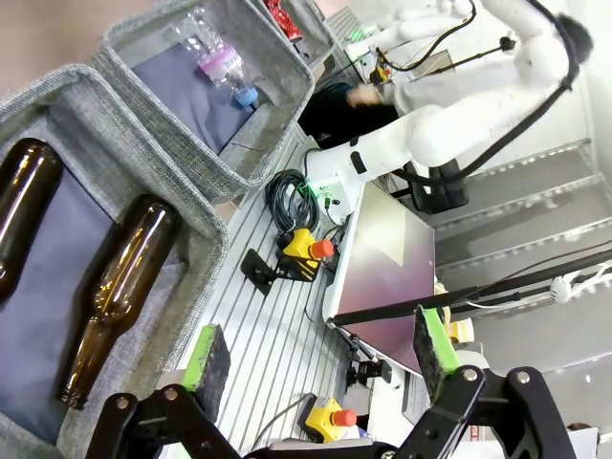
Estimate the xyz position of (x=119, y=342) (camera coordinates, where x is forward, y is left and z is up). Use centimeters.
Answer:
(26.4, 16.5, -9.5)

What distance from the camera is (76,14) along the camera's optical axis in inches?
11.20

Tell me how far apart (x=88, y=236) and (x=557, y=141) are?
151.01 inches

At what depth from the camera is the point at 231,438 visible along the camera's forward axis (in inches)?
19.34

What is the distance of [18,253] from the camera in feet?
0.606

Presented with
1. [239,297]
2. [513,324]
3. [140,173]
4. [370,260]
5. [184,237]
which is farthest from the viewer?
[513,324]

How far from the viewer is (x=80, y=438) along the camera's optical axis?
0.200 metres

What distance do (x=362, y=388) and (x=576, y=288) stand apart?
3.279 ft

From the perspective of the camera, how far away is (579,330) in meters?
2.033

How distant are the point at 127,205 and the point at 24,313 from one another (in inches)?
5.64

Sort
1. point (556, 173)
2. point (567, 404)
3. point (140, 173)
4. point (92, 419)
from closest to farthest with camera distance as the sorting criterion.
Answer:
point (92, 419) < point (140, 173) < point (567, 404) < point (556, 173)

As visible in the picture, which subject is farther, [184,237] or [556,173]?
[556,173]

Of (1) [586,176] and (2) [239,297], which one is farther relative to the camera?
(1) [586,176]

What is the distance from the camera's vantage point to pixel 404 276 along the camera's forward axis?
3.251 feet

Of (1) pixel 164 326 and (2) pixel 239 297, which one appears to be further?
(2) pixel 239 297

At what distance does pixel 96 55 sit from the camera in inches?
9.27

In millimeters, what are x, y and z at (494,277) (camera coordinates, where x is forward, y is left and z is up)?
(2663, -1609, -369)

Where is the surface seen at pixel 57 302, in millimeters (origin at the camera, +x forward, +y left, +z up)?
(233, 208, -57)

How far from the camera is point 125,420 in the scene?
79mm

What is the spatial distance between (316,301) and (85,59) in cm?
68.0

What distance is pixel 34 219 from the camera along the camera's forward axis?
19.9cm

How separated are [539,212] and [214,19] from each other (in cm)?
319.0

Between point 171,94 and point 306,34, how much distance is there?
1.646 feet
